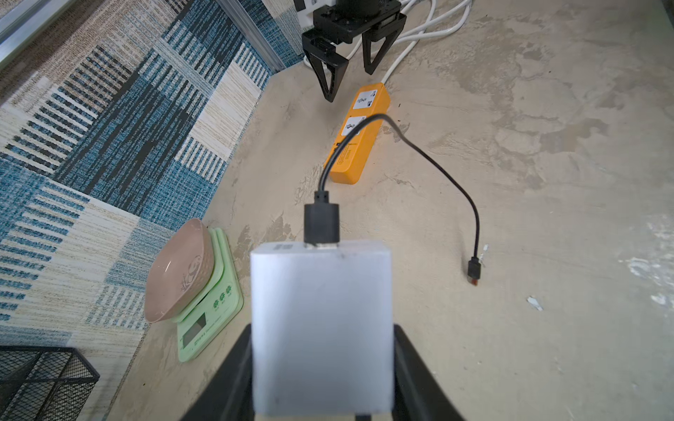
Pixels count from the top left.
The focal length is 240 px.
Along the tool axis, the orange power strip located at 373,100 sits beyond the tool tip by 32.6 cm.
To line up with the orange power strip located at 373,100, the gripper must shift right.
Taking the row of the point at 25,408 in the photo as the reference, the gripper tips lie above it.
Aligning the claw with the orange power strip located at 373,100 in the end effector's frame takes 7.2 cm right and 5.8 cm up.
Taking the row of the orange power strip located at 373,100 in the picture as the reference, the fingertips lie below it.
